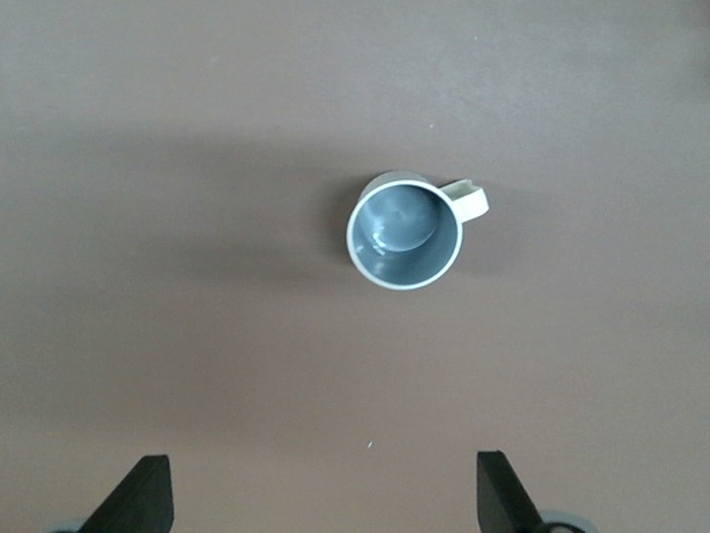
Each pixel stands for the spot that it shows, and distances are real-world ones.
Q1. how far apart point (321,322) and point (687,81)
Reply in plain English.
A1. Just about 38.3cm.

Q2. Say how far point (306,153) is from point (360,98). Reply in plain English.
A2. I'd say 6.6cm.

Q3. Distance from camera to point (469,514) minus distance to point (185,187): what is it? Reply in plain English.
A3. Around 9.0cm deeper.

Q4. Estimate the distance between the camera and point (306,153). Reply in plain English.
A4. Approximately 46.2cm.

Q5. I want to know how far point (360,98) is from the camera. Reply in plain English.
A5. I'd say 44.6cm.

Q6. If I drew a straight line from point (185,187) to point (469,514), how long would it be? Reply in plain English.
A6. roughly 45.4cm

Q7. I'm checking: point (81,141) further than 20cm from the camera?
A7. yes

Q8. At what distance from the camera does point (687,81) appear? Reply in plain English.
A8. Depth: 42.8cm.

